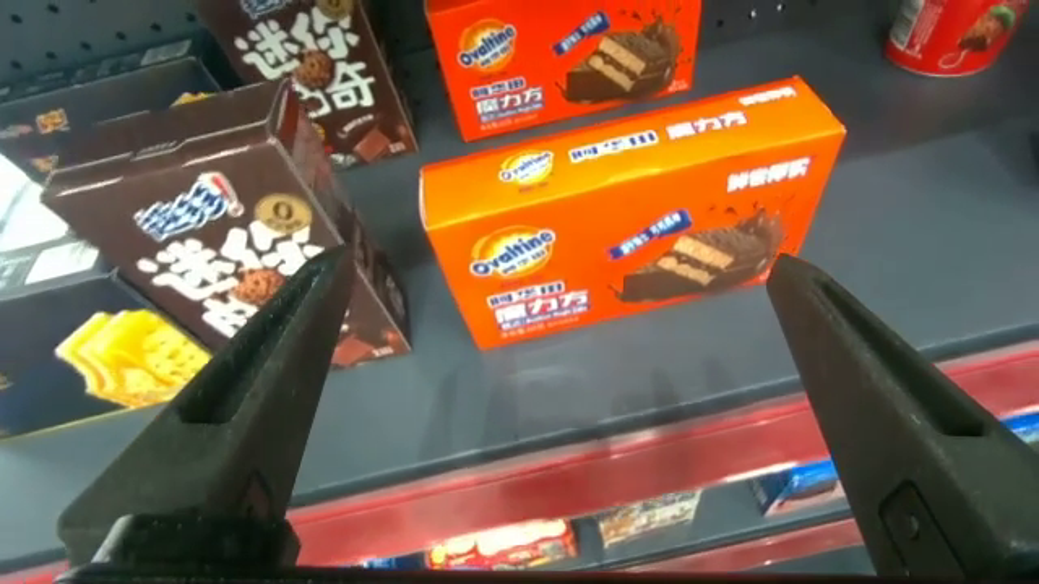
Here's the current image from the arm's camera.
[request] Okay, and how long is the orange cake box near (642, 211)? Report lengths in inches. Format: JSON
[reply] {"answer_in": 6.9}
[request] Which one is farther, camera-wise: the orange cake box near (642, 211) or the red shelf-edge strip? Format: JSON
[reply] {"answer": "red shelf-edge strip"}
[request] Report the depth value at the brown cookie box near (228, 227). Report lengths in inches. Format: JSON
[reply] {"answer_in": 8.0}
